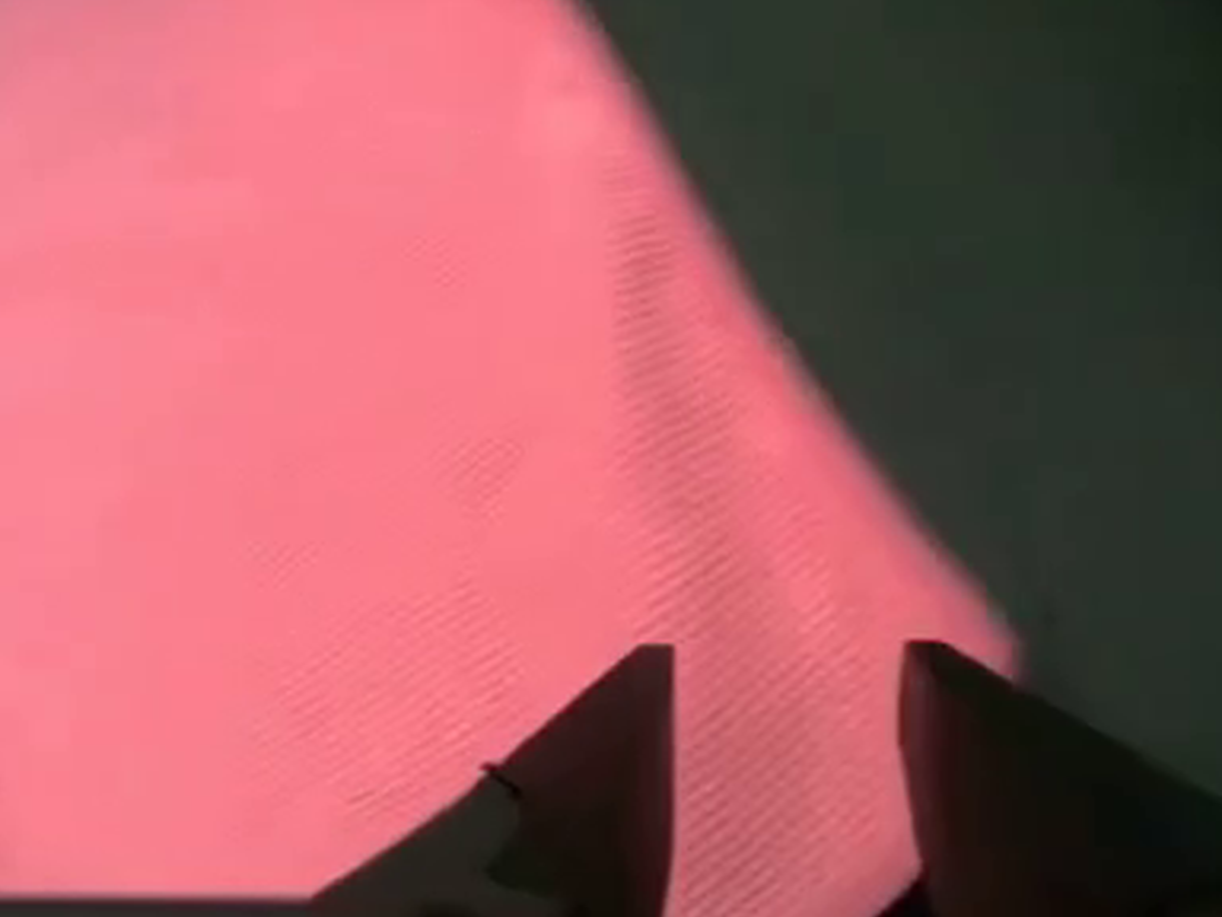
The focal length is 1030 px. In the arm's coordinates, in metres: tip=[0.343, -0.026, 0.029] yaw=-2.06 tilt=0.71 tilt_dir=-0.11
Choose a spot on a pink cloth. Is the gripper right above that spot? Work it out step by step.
Pink cloth: pixel (246, 409)
Where the gripper would land: (846, 720)
Error right in the image ≈ -0.107 m
Error up in the image ≈ 0.059 m
Image right, in the arm's axes = (cos(yaw), sin(yaw)) = (cos(-2.06), sin(-2.06)) = (-0.470, -0.883)
Image up, in the arm's axes = (-sin(yaw), cos(yaw)) = (0.883, -0.470)
Move = error right × image right + error up × image up = -0.107 × (-0.470, -0.883) + 0.059 × (0.883, -0.470) = (0.102, 0.067) m
Goal = tip + move = (0.343, -0.026) + (0.102, 0.067) = (0.445, 0.041) m
Length of the move = √(0.102² + 0.067²) = 0.122 m
Lined up (within 0.02 m)? 0.122 ≥ 0.02, so no
